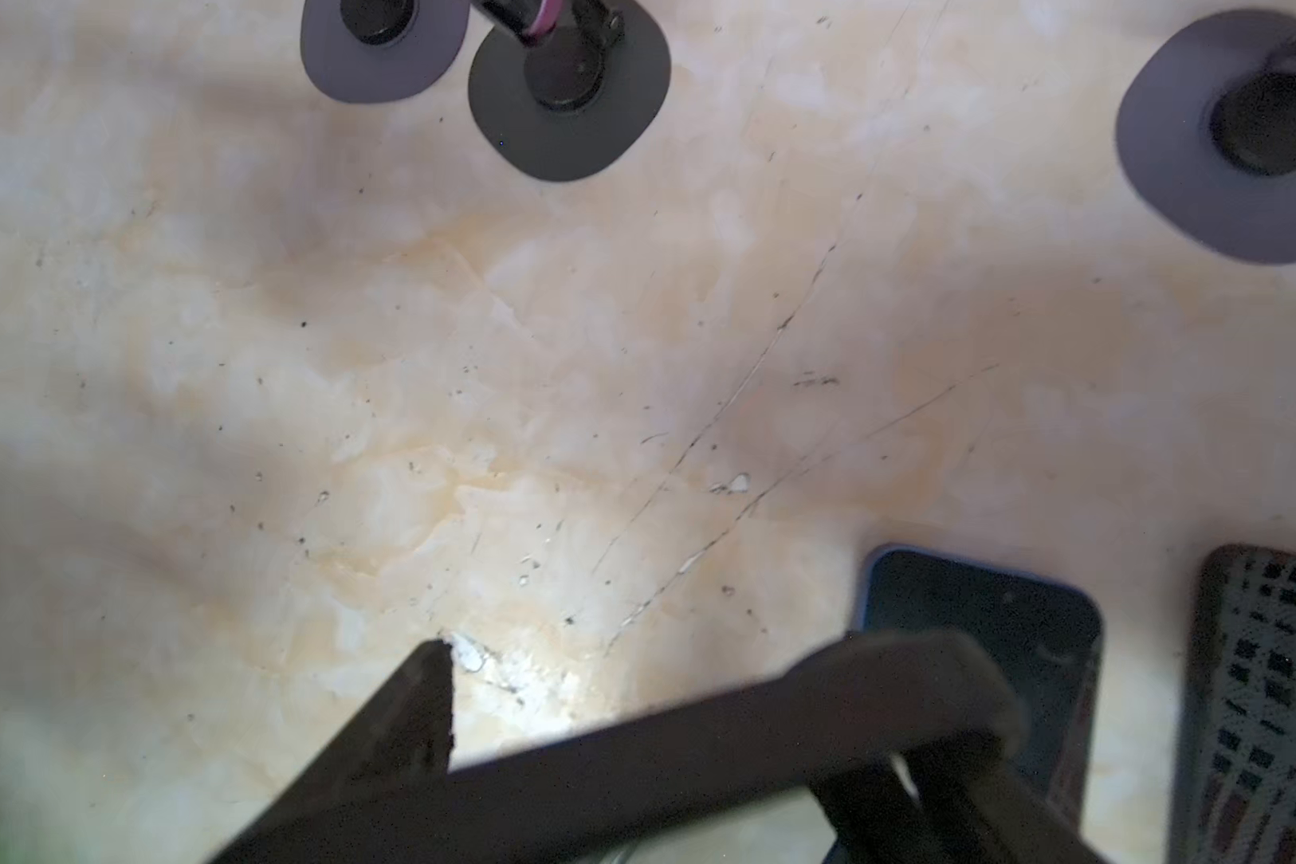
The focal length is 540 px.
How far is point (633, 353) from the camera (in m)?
0.21
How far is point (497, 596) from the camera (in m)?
0.20
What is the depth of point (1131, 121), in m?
0.19
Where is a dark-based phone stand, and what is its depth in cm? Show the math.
Pixel: (565, 95)
Edge pixels: (490, 143), (654, 20)
Size in the image = sqrt((654 - 490)**2 + (143 - 20)**2) = 205 px
Actual size ~ 8.4 cm
Depth = focal length * actual size / size in the image = 540 * 8.4 / 205 = 22.1 cm
